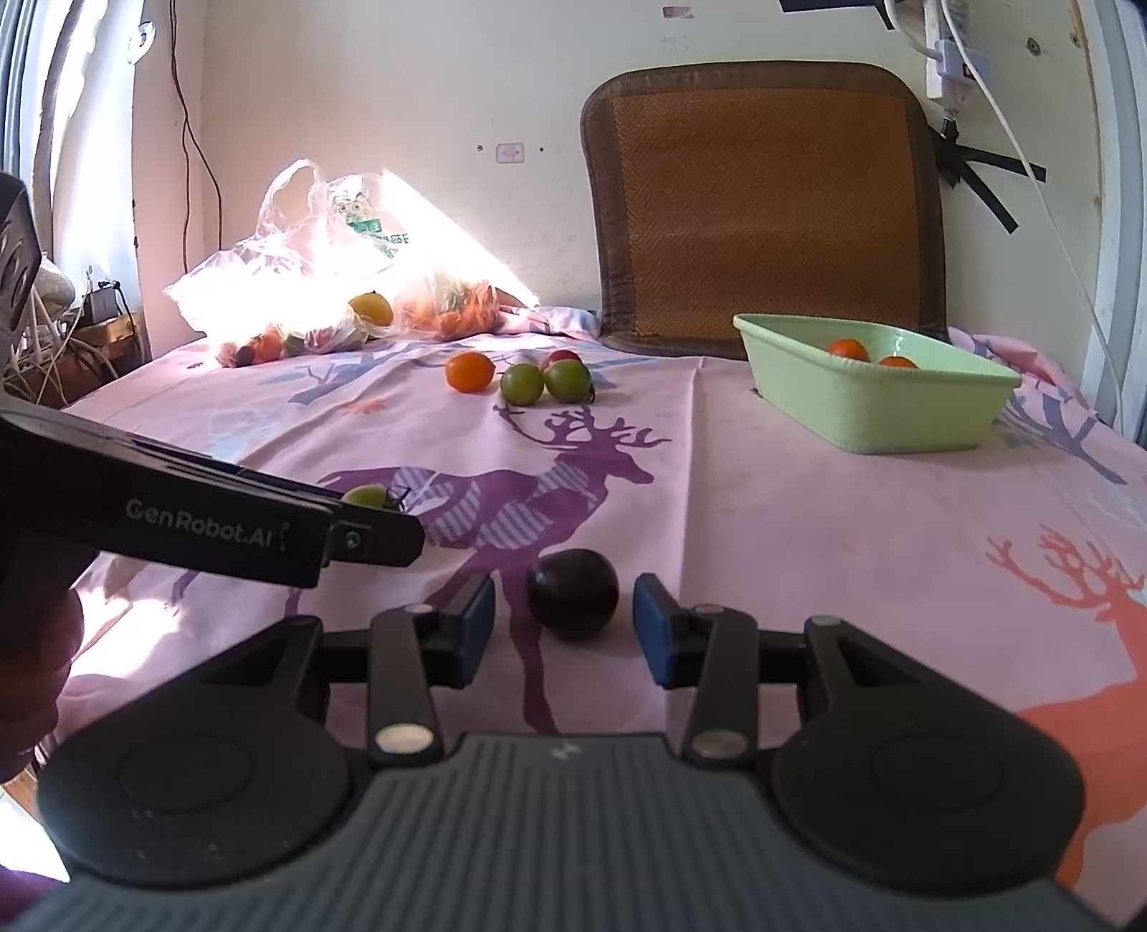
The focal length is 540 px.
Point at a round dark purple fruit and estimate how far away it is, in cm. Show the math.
Location: (571, 587)
Edge pixels: (527, 595), (619, 595)
Span in the image = 619 - 527 = 92 px
Physical span: about 2.7 cm
Distance from the camera = focal length * physical span / span in the image = 540 * 2.7 / 92 = 15.8 cm
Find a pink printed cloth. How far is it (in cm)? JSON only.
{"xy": [997, 564], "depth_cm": 17.0}
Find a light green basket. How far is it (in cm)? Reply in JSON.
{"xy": [938, 406], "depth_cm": 24.3}
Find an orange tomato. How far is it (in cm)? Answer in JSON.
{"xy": [472, 370], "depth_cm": 36.5}
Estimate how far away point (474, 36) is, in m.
0.49
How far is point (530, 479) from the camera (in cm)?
24.5
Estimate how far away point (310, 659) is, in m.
0.07
